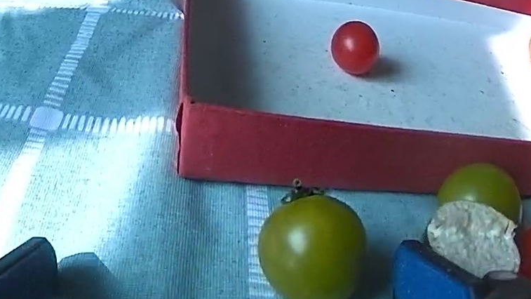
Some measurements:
[request] If the two objects were actually the same size, which would look smaller in the image, the red cherry tomato near (353,47) or the large green tomato near (311,253)? Return JSON.
[reply] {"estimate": "the red cherry tomato"}
[request] If a photographer sorted just the large green tomato near (311,253) and the red cherry tomato near (353,47) into near and far layers, would the red cherry tomato near (353,47) go in the foreground or the background? Return JSON.
[reply] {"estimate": "the background"}
[request] If this image loads line by line from the bottom up, which of the red cherry tomato near (353,47) or the large green tomato near (311,253) appears on screen first? Return JSON.
[reply] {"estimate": "the large green tomato"}
